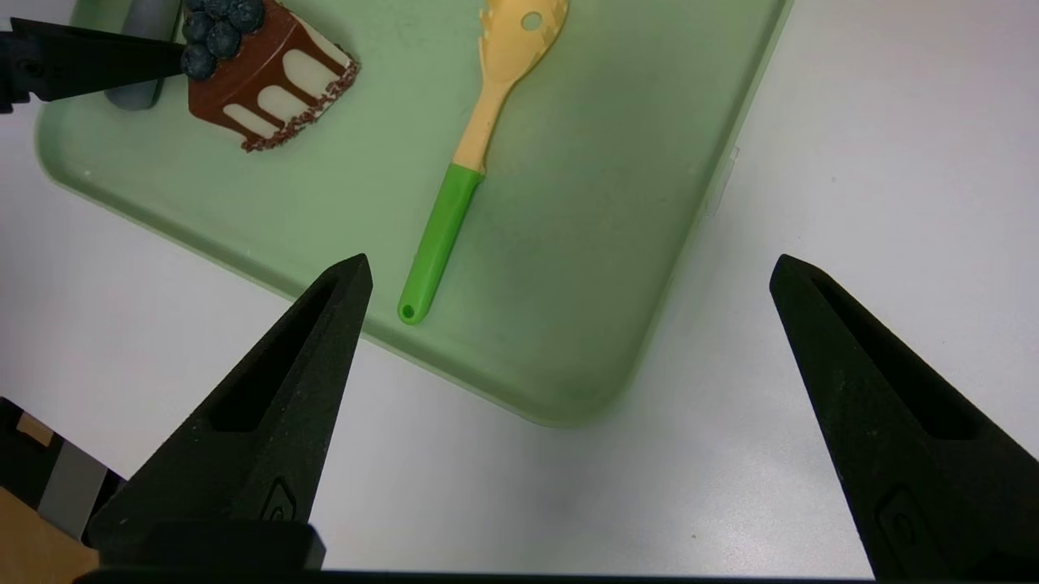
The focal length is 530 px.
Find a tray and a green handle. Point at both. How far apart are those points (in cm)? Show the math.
Tray: at (614, 136), depth: about 23.4 cm
Green handle: at (463, 179), depth: about 23.8 cm
Difference across the image: about 7.0 cm
Depth difference = 23.8 - 23.4 = 0.4 cm
Distance = sqrt(difference across the image^2 + depth difference^2) = sqrt(7.0^2 + 0.4^2) = 7.0 cm
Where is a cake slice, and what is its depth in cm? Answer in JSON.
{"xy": [269, 71], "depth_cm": 23.7}
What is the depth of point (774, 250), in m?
0.216
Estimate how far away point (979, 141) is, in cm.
19.9
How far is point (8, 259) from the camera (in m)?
0.334
